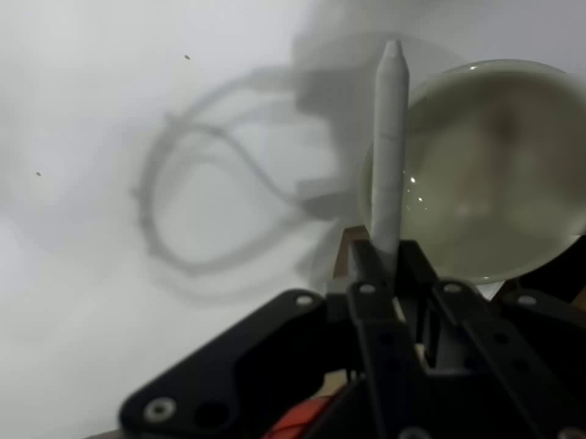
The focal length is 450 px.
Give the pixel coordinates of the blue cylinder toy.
The camera can't see the blue cylinder toy from here.
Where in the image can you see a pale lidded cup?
I can't answer that: there isn't a pale lidded cup in the photo.
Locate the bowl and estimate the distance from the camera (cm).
(493, 182), 29.6 centimetres
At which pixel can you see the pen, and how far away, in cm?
(390, 146), 15.4 centimetres
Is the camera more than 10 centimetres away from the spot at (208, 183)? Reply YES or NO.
YES
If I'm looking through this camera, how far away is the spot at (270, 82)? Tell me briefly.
I'd say 28.0 centimetres.
